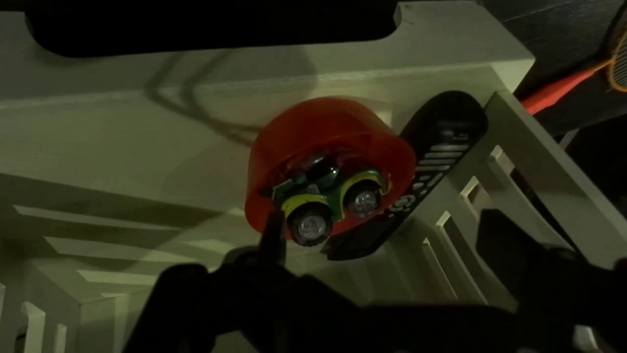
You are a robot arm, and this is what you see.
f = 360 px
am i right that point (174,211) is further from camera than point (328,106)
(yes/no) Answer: yes
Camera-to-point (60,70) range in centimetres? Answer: 19.6 cm
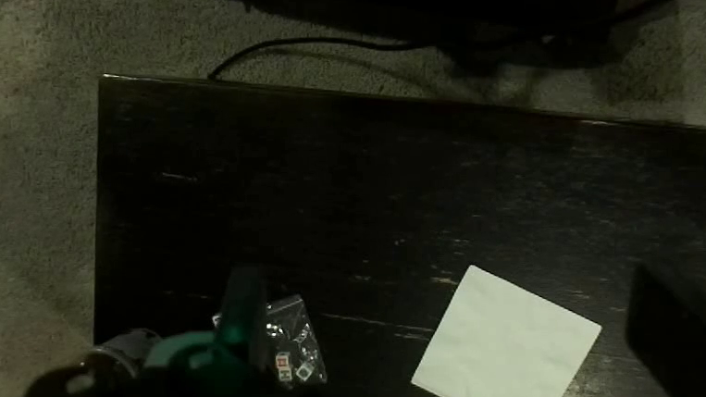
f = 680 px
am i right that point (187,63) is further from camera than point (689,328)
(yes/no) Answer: yes
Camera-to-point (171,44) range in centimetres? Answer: 129.0 cm
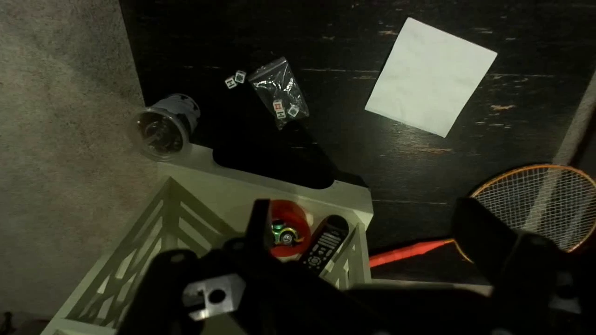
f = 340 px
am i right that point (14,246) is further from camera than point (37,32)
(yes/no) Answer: yes
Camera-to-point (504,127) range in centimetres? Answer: 62.4 cm
